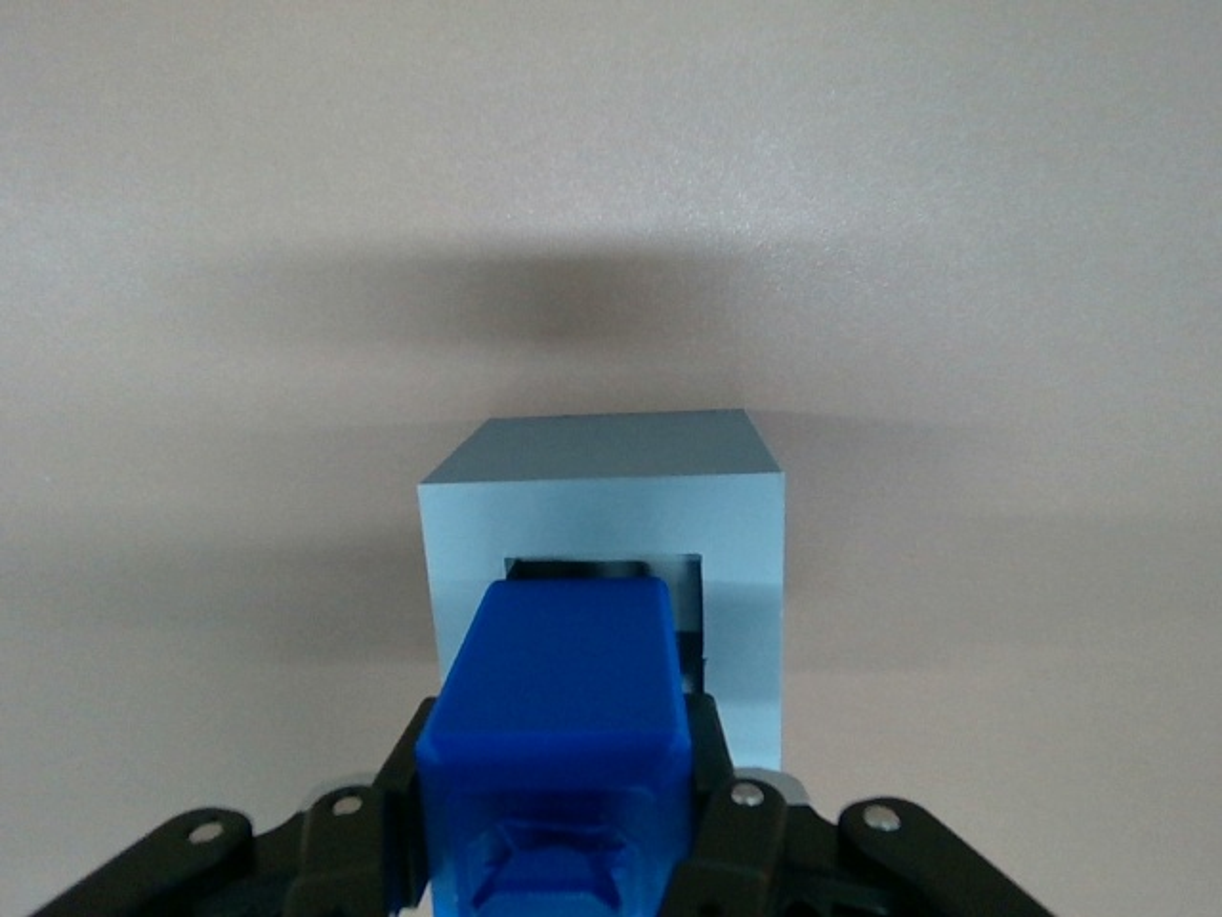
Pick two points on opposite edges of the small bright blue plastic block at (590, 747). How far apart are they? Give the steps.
Physical span ~ 4.5 cm
Opposite edges: (416, 752), (689, 745)
Apparent span = sqrt((689 - 416)**2 + (752 - 745)**2) = 273 px
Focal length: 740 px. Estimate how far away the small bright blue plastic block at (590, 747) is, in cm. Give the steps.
Depth = focal length * physical span / apparent span = 740 * 4.5 / 273 = 12.2 cm
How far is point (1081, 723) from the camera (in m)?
0.271
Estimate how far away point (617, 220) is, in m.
0.238
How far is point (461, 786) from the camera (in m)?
0.118
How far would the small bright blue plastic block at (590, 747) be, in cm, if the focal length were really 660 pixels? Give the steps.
Depth = focal length * physical span / apparent span = 660 * 4.5 / 273 = 10.9 cm
